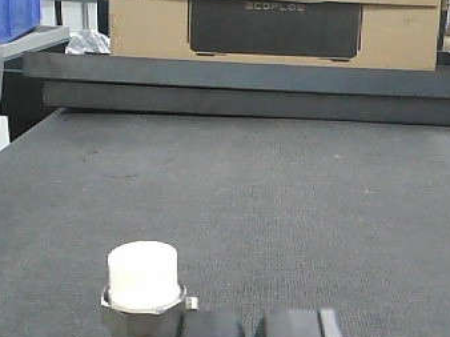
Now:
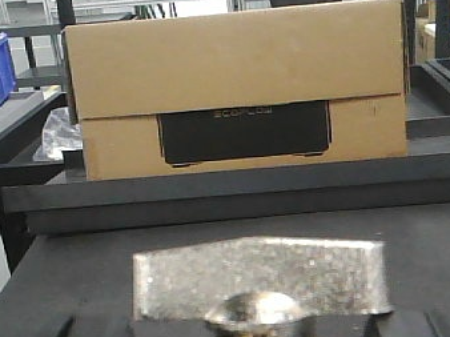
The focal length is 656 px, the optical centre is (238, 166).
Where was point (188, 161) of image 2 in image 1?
[213, 51]
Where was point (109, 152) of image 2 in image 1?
[136, 31]
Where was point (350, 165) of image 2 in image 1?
[376, 73]
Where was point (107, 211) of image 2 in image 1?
[125, 90]
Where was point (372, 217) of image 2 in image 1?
[391, 129]
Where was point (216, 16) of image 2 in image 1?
out of view
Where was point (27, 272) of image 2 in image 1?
[38, 131]
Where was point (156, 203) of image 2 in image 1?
[175, 88]
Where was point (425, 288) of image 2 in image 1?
[442, 175]
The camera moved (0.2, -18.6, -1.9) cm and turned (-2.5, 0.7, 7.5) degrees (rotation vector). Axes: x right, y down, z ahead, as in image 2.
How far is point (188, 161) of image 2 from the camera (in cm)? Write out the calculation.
Match in image 1: (213, 51)
Lens distortion: small
Without the rotation = (213, 51) rotated by (2.5, -0.7, -7.5) degrees = (188, 26)
Shift in y = 26 - 161 = -135 px
Pixels from centre = 26 - 166 = -140 px
Depth = (focal length * move down - pixels from centre * move ahead) / shift = (656 * (-18.6) - (-140) * (-1.9)) / (-135) = (-12201.6 - 266) / (-135) = -12467.6 / (-135) = 92.4 cm
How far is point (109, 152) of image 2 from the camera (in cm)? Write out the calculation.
Match in image 1: (136, 31)
Lens distortion: small
Without the rotation = (136, 31) rotated by (2.5, -0.7, -7.5) degrees = (108, 16)
Shift in y = 16 - 152 = -136 px
Pixels from centre = 16 - 166 = -150 px
Depth = (focal length * move down - pixels from centre * move ahead) / shift = (656 * (-18.6) - (-150) * (-1.9)) / (-136) = (-12201.6 - 285) / (-136) = -12486.6 / (-136) = 91.8 cm
